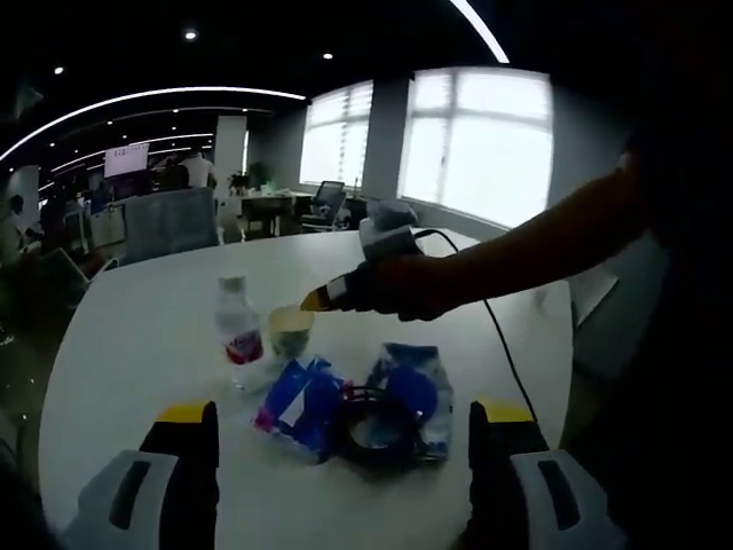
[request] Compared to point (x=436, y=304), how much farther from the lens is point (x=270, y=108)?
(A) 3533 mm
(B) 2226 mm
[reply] (A)
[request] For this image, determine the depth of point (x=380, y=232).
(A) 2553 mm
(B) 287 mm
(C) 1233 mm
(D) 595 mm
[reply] (B)
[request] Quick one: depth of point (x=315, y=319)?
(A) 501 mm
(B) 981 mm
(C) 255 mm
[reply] (A)
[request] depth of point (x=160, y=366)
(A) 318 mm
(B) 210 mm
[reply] (A)
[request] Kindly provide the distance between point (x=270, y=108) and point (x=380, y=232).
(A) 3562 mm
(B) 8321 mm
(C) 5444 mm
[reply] (C)
